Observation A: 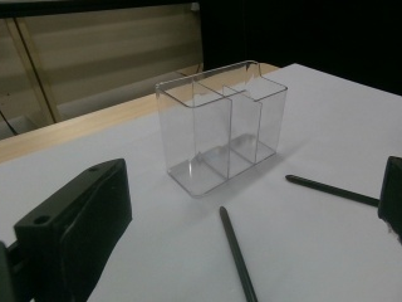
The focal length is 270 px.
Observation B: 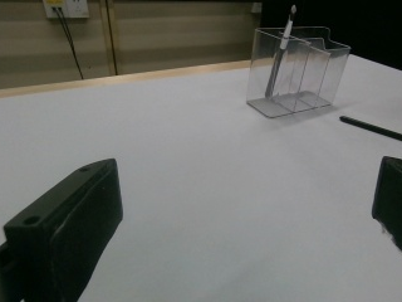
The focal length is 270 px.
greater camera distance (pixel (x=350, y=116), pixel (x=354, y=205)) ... pixel (x=350, y=116)
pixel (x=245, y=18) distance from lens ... 170.6 cm
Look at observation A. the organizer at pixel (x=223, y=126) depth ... 24.6 cm
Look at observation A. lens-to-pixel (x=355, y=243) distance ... 22.2 cm
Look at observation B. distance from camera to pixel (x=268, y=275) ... 17.5 cm
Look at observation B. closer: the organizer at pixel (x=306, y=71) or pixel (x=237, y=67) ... the organizer at pixel (x=306, y=71)
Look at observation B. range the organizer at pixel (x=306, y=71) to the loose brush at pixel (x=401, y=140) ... 14.7 cm
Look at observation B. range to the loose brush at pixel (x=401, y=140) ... 32.2 cm
